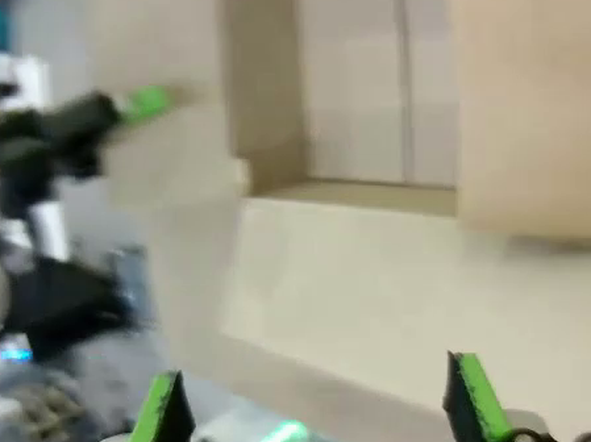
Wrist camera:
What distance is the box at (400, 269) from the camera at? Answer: 13.3 inches
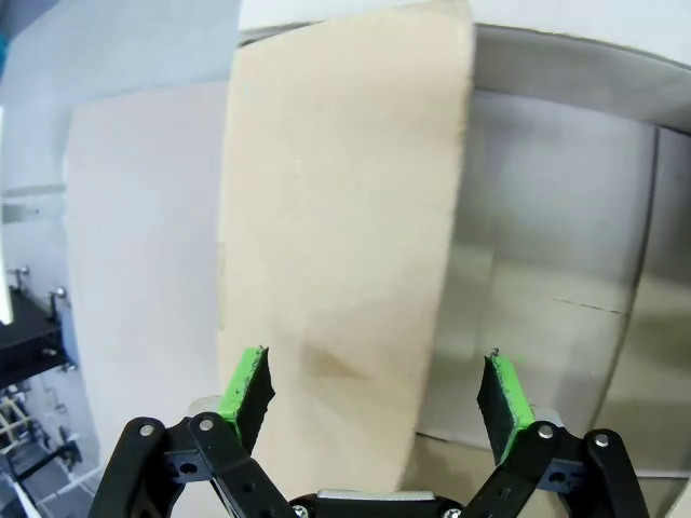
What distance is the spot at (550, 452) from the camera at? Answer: 3.3 inches
